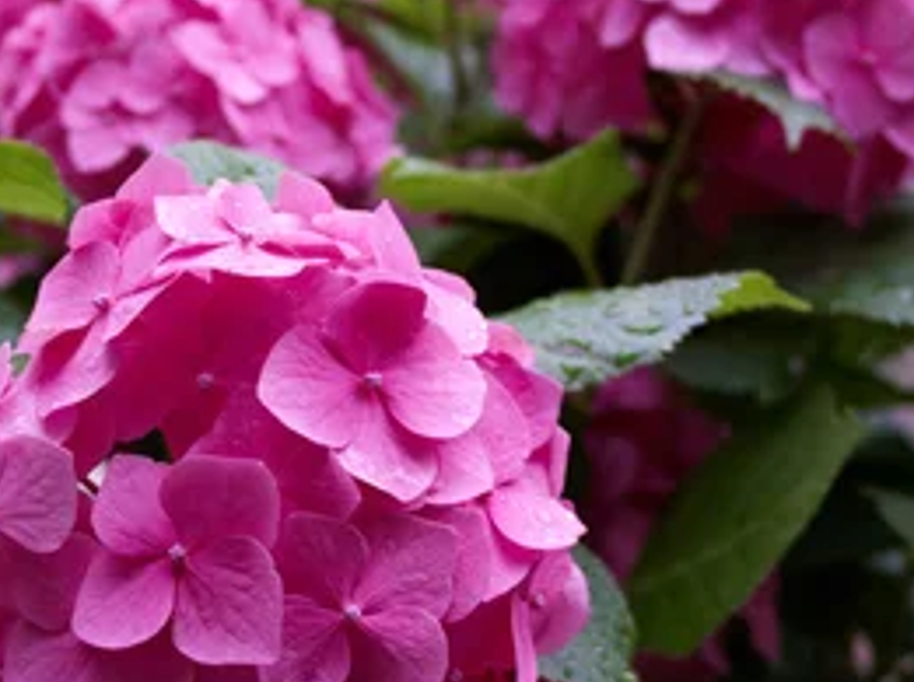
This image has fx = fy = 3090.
Planning a pinch grasp: is the green stem located at (663,190) narrower than the 2 cm finger gap? Answer: yes
